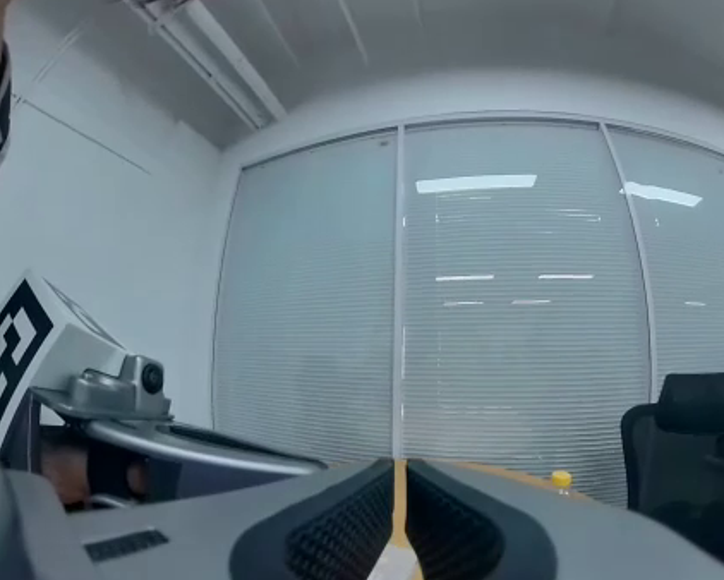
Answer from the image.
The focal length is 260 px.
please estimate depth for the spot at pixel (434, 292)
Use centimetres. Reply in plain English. In this image, the depth of the spot at pixel (434, 292) is roughly 104.0 cm.
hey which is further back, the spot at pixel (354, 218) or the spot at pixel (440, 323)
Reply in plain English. For the spot at pixel (354, 218) versus the spot at pixel (440, 323), the deeper object is the spot at pixel (354, 218).
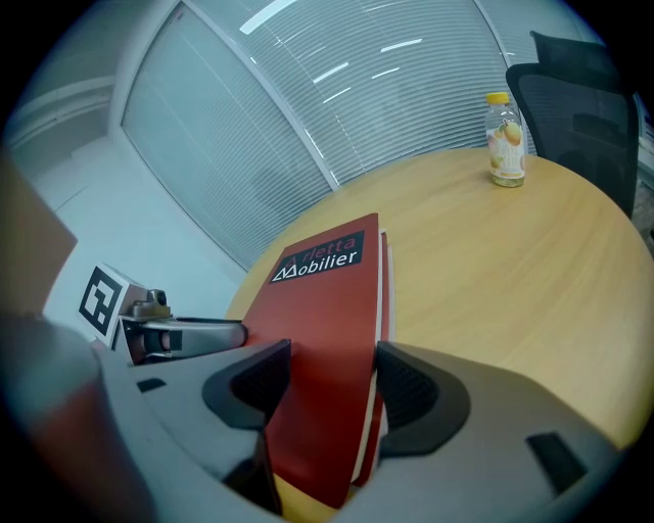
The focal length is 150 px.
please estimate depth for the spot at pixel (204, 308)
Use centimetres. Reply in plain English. In this image, the depth of the spot at pixel (204, 308) is roughly 95.7 cm.
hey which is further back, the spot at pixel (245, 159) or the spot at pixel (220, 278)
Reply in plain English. For the spot at pixel (245, 159) versus the spot at pixel (220, 278), the deeper object is the spot at pixel (220, 278).
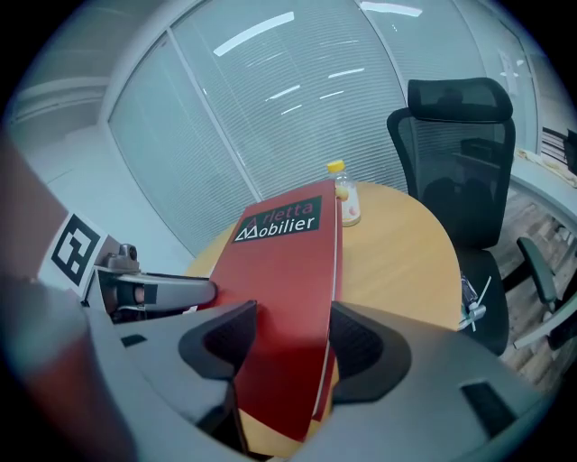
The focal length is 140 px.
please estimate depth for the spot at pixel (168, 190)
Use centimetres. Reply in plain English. In this image, the depth of the spot at pixel (168, 190) is roughly 87.9 cm.
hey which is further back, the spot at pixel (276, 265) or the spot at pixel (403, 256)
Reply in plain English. For the spot at pixel (276, 265) versus the spot at pixel (403, 256), the deeper object is the spot at pixel (403, 256).
